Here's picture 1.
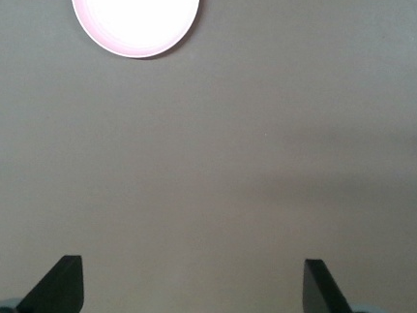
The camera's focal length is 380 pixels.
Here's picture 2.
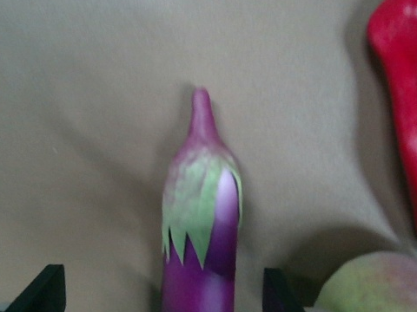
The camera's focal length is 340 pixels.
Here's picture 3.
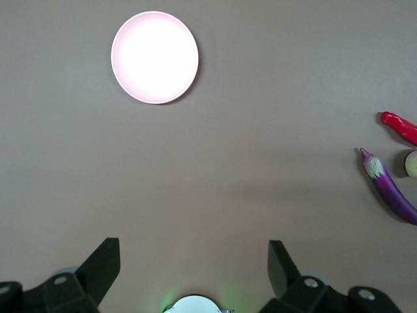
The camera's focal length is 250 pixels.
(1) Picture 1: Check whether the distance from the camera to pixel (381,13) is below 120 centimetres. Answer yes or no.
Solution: Yes
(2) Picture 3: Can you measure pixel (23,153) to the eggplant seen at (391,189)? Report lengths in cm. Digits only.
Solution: 91.0
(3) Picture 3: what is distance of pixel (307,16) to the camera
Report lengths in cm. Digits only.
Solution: 56.1
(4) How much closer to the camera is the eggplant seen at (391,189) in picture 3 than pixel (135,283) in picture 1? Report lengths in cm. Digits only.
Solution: 10.5
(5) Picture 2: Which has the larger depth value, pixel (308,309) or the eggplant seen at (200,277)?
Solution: eggplant seen at (200,277)
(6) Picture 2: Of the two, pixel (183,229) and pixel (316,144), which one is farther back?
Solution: pixel (316,144)
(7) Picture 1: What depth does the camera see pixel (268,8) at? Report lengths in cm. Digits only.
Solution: 57.7
